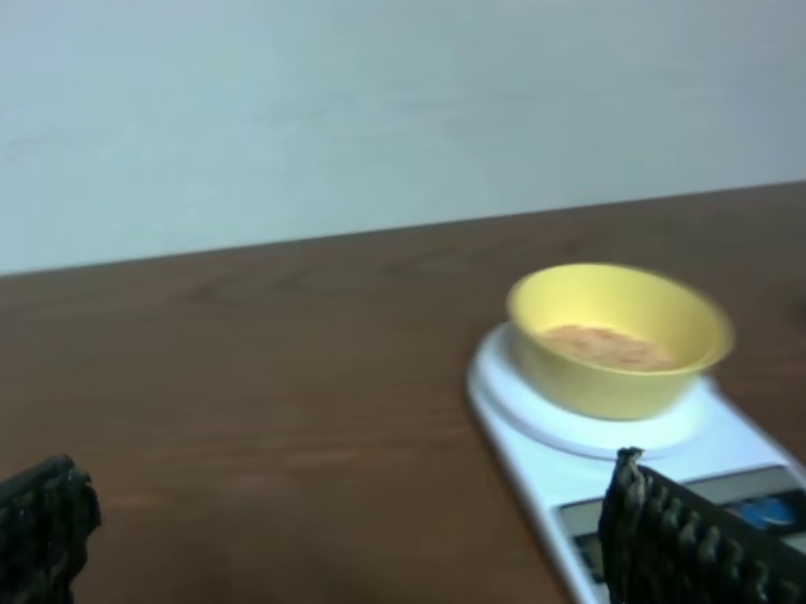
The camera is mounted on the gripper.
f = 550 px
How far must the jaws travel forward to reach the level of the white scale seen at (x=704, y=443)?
Roughly 0.176 metres ahead of the tips.
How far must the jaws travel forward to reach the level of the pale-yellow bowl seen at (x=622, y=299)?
Roughly 0.260 metres ahead of the tips.
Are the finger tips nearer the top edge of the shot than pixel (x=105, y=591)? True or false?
True.
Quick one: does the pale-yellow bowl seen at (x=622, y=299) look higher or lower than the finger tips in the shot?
The pale-yellow bowl seen at (x=622, y=299) is higher in the shot.
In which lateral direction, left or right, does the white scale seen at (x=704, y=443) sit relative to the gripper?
Right!
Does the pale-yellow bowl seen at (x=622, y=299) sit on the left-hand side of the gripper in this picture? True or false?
False.
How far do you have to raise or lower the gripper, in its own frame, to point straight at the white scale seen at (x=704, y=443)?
The up/down move of the end effector in its own frame that lines it up with the white scale seen at (x=704, y=443) is 0.140 metres down.
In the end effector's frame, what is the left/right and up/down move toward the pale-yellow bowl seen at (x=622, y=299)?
Move the gripper 0.182 metres right and 0.087 metres down.
